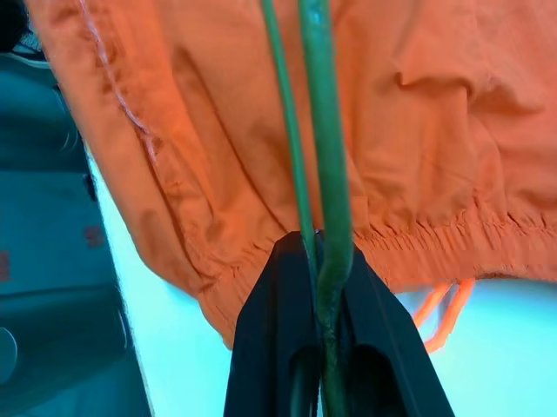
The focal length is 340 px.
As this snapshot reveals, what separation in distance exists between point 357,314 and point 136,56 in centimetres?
10.6

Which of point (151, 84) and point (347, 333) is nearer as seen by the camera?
point (347, 333)

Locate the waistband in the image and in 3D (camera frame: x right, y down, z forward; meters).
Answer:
(434, 243), at (0.051, 0.011, 0.109)

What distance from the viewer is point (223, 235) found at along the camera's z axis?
107 millimetres

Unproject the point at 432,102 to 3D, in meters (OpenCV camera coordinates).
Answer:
(0.052, -0.035, 0.112)

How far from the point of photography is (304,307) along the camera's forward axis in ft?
0.210

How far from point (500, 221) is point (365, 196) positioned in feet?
0.152

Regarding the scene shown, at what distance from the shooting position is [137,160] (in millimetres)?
111

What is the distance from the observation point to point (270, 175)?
107 millimetres

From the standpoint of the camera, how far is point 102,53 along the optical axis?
11.4 centimetres

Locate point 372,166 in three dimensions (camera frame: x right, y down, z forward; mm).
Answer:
(31, -13, 109)

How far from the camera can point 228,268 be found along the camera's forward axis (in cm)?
10.5

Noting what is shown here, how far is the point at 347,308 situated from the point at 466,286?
7.1 cm

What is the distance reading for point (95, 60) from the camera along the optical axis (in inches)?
4.47

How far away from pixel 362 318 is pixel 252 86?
74 mm

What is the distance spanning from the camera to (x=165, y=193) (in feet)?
0.358

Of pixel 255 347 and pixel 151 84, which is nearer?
pixel 255 347
